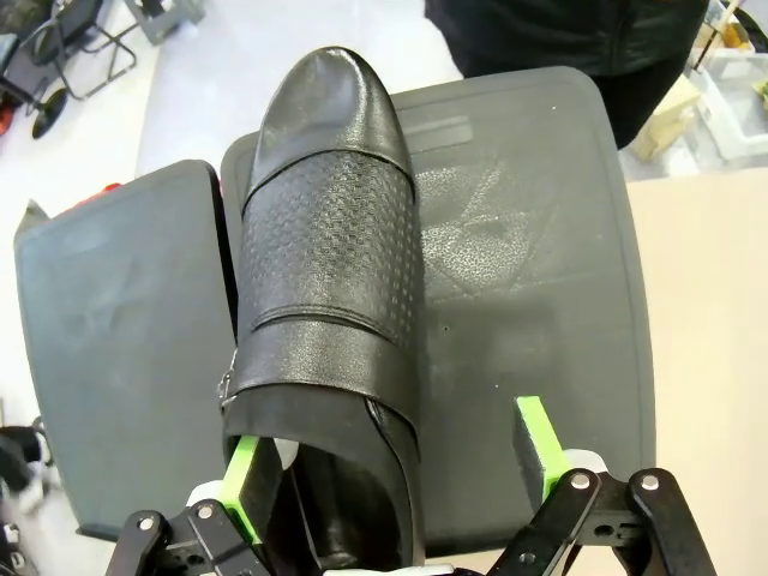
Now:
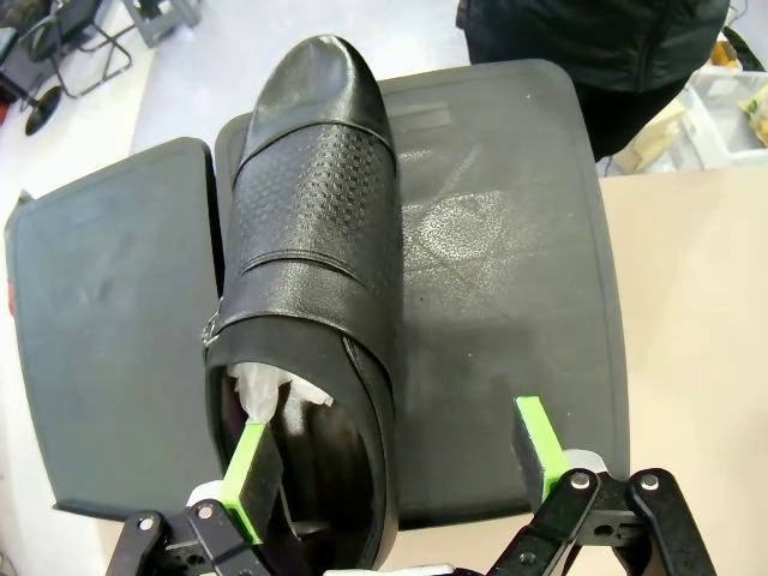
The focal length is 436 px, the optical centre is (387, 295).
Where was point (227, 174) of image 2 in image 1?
[235, 201]
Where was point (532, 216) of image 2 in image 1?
[559, 239]
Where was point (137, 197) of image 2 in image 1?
[142, 224]
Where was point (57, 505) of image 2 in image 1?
[80, 530]
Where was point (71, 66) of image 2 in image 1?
[75, 68]
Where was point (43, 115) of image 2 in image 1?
[50, 118]
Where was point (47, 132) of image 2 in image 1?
[55, 134]
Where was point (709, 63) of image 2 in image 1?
[721, 45]
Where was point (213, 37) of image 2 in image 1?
[217, 32]
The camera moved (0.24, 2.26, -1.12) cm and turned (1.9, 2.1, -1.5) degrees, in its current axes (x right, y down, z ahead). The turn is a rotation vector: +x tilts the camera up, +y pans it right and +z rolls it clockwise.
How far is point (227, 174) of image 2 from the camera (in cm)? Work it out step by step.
Match in image 1: (235, 201)
Lens distortion: too large to triangulate
Depth ~ 23.6 cm
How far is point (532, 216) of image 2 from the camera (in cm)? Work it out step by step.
Match in image 1: (559, 239)
Lens distortion: too large to triangulate
Depth ~ 22.0 cm
